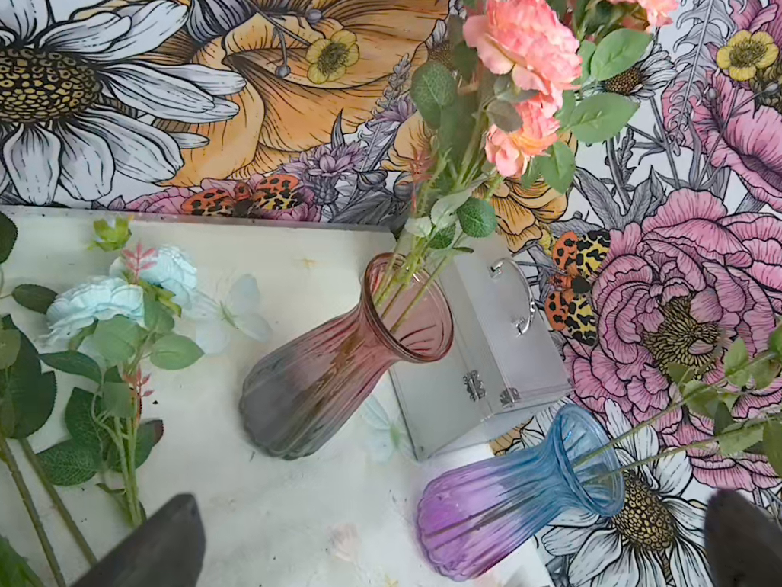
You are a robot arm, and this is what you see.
If you average the pixel positions of the pale blue bloom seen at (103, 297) and the pink-grey vase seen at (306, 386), is the result to the right or left of the pink-grey vase?
[1] right
[2] left
2
In photo terms, if a rope tied to the pale blue bloom is pulled rightwards, does the pale blue bloom move away from the centre or toward the centre?
[1] toward the centre
[2] away from the centre
1
If a printer prints this photo starting from its top edge, which of the pale blue bloom or the pink-grey vase gets printed first?
[1] the pale blue bloom
[2] the pink-grey vase
1
From the camera's perspective, should a hand pushing the pink-grey vase sideways toward the gripper start on its left or right side?
[1] right
[2] left
2
